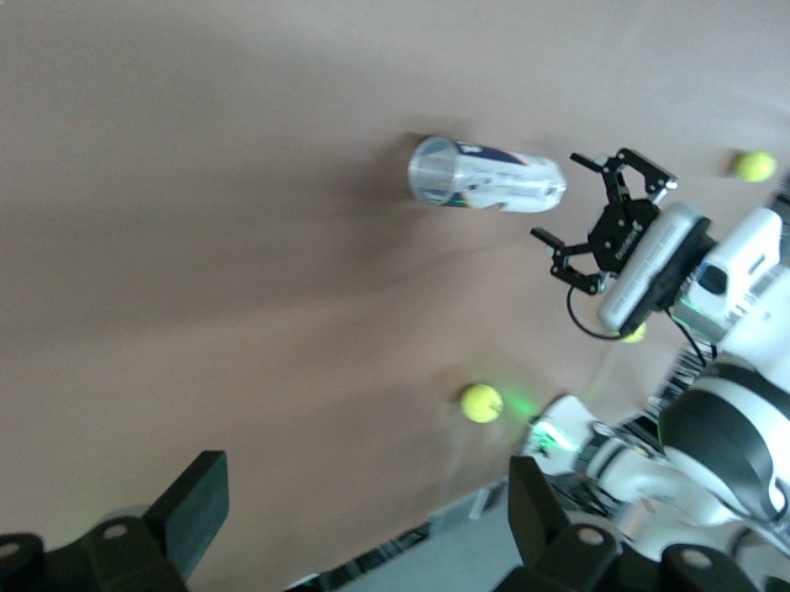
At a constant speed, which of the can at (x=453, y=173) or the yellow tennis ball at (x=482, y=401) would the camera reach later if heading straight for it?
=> The yellow tennis ball
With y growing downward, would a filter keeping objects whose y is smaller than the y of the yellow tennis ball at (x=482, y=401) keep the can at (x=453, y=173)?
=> Yes
